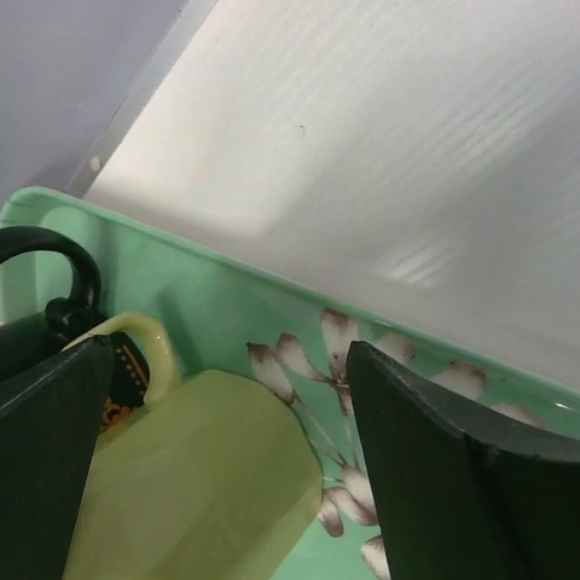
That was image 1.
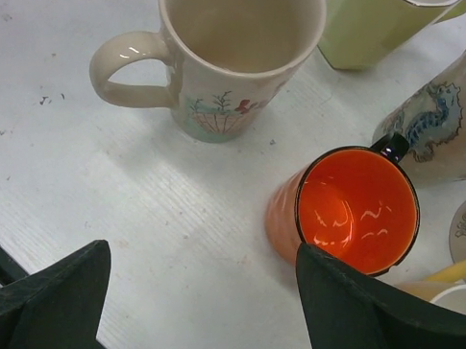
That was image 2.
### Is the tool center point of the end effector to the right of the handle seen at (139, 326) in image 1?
Yes

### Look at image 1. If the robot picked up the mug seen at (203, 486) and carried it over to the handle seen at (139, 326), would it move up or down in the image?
Up

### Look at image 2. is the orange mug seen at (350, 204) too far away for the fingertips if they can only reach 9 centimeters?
Yes

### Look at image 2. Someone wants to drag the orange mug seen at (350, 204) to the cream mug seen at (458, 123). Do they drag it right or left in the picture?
Right

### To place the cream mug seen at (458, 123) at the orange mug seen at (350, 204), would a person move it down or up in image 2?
Down

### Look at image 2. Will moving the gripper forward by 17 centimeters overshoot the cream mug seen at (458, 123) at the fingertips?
Yes

